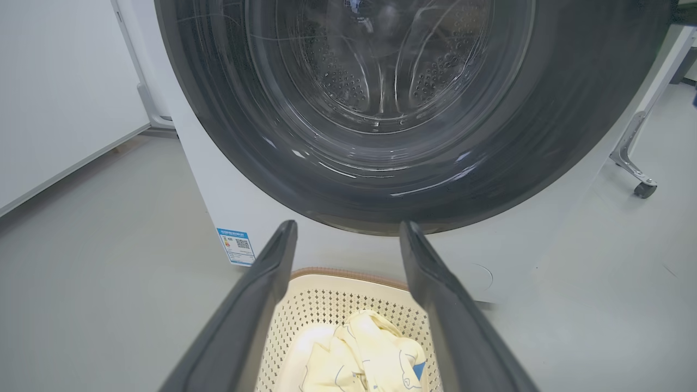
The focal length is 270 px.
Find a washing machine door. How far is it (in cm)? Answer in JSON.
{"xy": [218, 136], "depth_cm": 35.3}
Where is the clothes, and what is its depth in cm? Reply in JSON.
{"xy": [359, 354], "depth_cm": 36.6}
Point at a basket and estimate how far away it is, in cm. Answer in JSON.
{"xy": [348, 274], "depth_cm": 43.3}
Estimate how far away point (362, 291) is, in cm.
44.0
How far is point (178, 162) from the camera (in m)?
1.01
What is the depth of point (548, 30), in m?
0.24
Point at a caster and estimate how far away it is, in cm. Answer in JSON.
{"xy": [645, 189], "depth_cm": 82.0}
